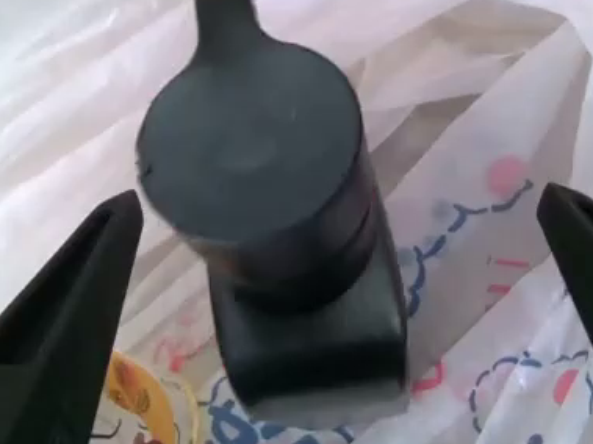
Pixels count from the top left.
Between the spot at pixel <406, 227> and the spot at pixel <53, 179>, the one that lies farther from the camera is the spot at pixel <406, 227>.
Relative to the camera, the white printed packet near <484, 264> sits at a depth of 18.4 cm.
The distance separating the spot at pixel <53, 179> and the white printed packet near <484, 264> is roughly 14.7 cm.
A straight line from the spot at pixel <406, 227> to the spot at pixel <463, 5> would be 8.6 cm long.
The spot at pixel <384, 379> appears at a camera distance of 9.4 cm.
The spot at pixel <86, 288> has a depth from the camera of 8.9 cm.
